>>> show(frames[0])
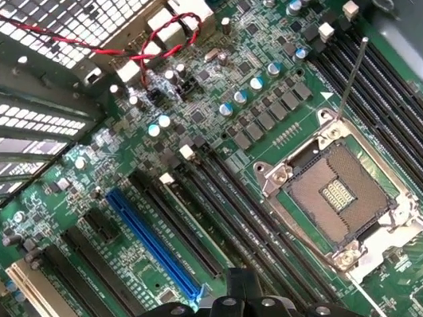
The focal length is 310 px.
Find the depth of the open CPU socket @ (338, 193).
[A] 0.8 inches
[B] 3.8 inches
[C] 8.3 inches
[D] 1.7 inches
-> C
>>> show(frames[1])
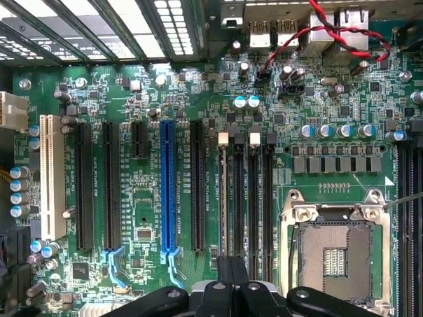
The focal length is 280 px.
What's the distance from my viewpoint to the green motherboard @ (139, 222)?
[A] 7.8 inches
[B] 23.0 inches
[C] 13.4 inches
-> A
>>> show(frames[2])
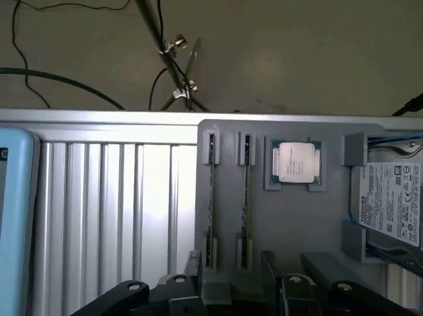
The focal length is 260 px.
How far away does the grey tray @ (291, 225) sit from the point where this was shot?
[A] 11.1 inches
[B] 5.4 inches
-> A
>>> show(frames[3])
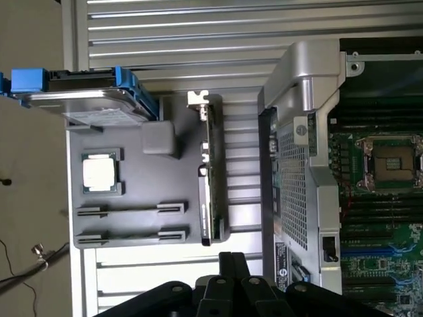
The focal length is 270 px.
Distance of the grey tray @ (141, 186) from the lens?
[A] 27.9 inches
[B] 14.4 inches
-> B
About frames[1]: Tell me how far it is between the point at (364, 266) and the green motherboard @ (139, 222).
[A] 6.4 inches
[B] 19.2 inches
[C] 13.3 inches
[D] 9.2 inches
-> A
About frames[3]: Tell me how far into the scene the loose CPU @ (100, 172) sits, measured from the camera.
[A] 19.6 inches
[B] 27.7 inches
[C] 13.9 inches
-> C
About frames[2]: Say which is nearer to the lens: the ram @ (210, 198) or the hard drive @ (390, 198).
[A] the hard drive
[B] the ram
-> A
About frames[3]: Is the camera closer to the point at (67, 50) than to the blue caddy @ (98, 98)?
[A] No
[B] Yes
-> A
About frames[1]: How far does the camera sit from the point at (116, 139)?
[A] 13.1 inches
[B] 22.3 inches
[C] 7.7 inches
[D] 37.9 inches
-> C
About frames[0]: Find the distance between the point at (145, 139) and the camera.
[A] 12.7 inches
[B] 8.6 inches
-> B
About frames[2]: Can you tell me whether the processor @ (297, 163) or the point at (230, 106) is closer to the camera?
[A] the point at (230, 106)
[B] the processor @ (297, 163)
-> B
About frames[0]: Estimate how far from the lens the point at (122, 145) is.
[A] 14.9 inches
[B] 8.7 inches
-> B
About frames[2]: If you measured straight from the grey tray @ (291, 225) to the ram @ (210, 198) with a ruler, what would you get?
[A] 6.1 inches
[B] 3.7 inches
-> B
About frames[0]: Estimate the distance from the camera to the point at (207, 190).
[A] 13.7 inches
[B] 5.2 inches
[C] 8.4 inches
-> C
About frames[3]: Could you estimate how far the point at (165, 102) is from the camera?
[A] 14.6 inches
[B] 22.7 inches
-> A
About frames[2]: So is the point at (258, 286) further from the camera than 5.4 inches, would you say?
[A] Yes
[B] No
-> A
